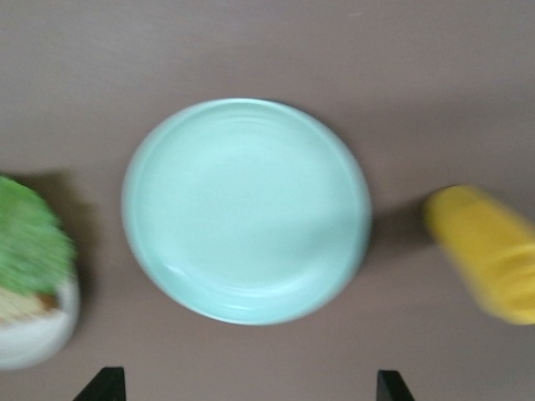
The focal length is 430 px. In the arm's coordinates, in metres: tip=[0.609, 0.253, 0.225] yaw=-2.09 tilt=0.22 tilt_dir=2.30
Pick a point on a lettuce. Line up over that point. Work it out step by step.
Lettuce: at (0, 233)
Going straight down, the gripper lands at: (286, 210)
Gap right in the image ≈ -0.240 m
Gap up in the image ≈ -0.010 m
Image right, in the arm's axes = (cos(yaw), sin(yaw)) = (cos(-2.09), sin(-2.09)) = (-0.496, -0.868)
Image up, in the arm's axes = (-sin(yaw), cos(yaw)) = (0.868, -0.496)
Move = gap right × image right + gap up × image up = -0.240 × (-0.496, -0.868) + (-0.010) × (0.868, -0.496) = (0.110, 0.213) m
Target = tip + move = (0.609, 0.253) + (0.110, 0.213) = (0.719, 0.466) m
Distance to move = √(0.110² + 0.213²) = 0.240 m
Lined up before the move (within 0.02 m)? 0.240 ≥ 0.02, so no
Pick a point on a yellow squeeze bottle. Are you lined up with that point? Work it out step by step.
Yellow squeeze bottle: at (508, 270)
Going straight down, the gripper lands at: (286, 210)
Gap right in the image ≈ 0.129 m
Gap up in the image ≈ 0.008 m, after correcting for the viewing angle (in raw pixels, the point is below the landing spot)
Image right, in the arm's axes = (cos(yaw), sin(yaw)) = (cos(-2.09), sin(-2.09)) = (-0.496, -0.868)
Image up, in the arm's axes = (-sin(yaw), cos(yaw)) = (0.868, -0.496)
Move = gap right × image right + gap up × image up = 0.129 × (-0.496, -0.868) + 0.008 × (0.868, -0.496) = (-0.057, -0.116) m
Target = tip + move = (0.609, 0.253) + (-0.057, -0.116) = (0.552, 0.137) m
Distance to move = √((-0.057)² + (-0.116)²) = 0.129 m
Lined up (within 0.02 m)? 0.129 ≥ 0.02, so no
